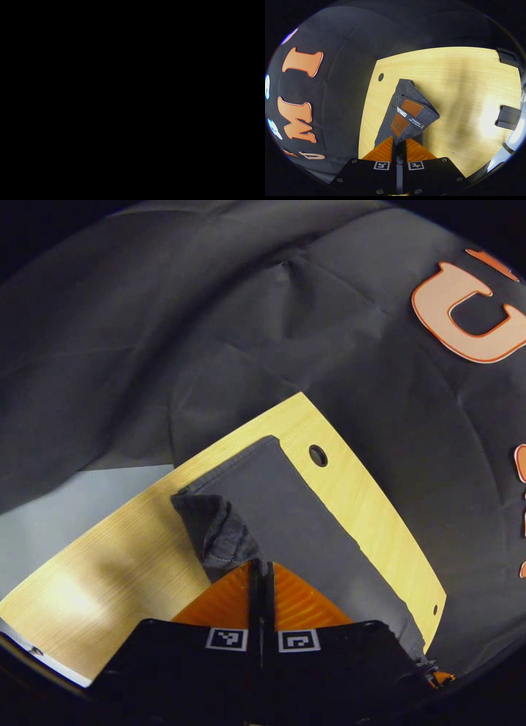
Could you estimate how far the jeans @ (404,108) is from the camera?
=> roughly 14 cm
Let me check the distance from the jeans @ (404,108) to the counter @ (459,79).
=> roughly 20 cm
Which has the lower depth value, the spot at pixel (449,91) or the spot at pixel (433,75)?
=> the spot at pixel (449,91)
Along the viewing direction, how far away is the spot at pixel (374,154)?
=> roughly 9 cm
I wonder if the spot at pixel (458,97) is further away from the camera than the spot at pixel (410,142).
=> yes
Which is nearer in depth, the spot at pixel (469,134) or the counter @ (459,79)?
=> the spot at pixel (469,134)
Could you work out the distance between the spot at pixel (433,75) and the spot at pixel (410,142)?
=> roughly 26 cm
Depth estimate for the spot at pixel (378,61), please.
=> roughly 59 cm
